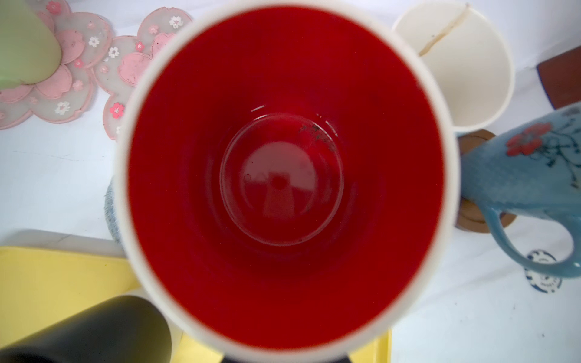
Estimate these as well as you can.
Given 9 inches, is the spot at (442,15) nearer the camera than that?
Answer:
yes
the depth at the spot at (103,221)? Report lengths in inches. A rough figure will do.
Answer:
Maybe 8 inches.
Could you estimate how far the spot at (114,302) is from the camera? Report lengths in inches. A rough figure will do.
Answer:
The depth is 6 inches.
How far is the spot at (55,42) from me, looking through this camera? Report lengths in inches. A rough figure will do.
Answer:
I'd say 8 inches.
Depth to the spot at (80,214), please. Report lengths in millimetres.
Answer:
Looks like 198 millimetres.
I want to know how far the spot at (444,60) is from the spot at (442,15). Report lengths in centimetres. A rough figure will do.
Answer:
Around 3 centimetres, point to point.
